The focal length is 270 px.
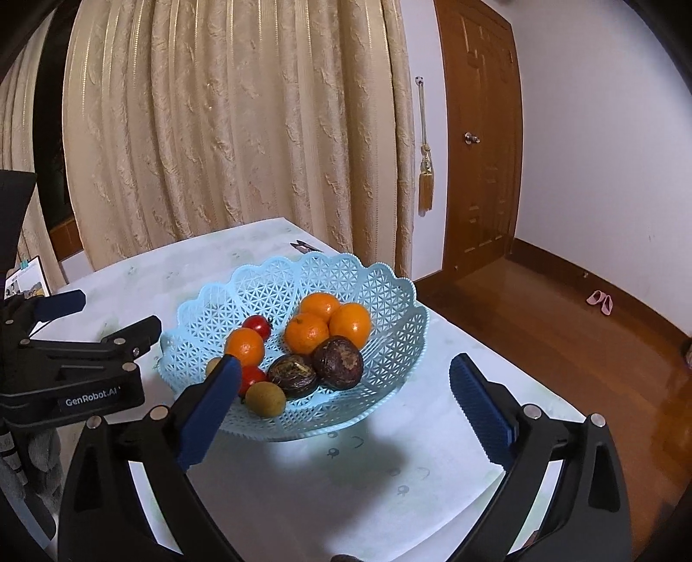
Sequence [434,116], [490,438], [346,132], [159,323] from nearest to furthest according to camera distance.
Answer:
[490,438] → [159,323] → [346,132] → [434,116]

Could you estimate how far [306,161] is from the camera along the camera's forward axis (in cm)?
79.3

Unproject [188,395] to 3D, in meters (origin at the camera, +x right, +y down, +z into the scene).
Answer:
(-0.052, 0.038, 0.073)

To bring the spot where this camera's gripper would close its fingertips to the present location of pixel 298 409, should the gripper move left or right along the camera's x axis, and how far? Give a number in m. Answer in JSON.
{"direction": "left", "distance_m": 0.034}

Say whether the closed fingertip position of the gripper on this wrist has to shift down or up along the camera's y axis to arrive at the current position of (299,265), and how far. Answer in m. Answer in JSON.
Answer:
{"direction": "up", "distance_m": 0.056}

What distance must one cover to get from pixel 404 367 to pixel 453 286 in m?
1.692

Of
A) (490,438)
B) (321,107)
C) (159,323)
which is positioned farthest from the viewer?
(321,107)

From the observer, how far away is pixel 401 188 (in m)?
0.942

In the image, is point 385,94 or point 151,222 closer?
point 151,222

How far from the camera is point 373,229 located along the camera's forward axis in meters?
0.970

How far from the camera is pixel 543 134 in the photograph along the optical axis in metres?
1.401

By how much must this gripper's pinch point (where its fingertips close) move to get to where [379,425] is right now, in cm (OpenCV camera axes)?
(2.4, 6.4, 3.8)

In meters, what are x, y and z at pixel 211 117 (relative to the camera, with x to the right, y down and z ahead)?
(-0.369, -0.464, 0.570)

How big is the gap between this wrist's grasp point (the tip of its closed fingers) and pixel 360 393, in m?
0.068

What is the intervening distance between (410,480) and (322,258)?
227 mm

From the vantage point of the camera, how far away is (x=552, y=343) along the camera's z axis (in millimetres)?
1143

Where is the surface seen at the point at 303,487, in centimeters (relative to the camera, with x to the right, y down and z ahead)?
(-2.5, 12.7, 12.8)

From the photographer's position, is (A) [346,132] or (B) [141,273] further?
(A) [346,132]

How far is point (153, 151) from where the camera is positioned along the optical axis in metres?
0.579

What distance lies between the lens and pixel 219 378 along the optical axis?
87 millimetres

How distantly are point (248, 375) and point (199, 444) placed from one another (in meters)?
0.125

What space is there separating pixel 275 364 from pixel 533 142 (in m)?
2.395

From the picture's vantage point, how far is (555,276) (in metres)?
1.716

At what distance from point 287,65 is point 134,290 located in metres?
0.742

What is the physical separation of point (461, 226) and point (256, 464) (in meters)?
1.664

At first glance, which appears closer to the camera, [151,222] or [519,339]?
[151,222]

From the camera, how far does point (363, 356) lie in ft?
0.729
